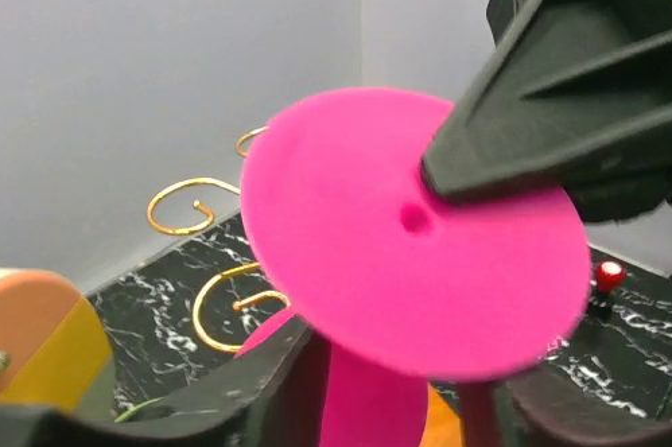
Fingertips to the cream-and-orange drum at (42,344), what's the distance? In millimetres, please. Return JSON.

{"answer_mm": 430}

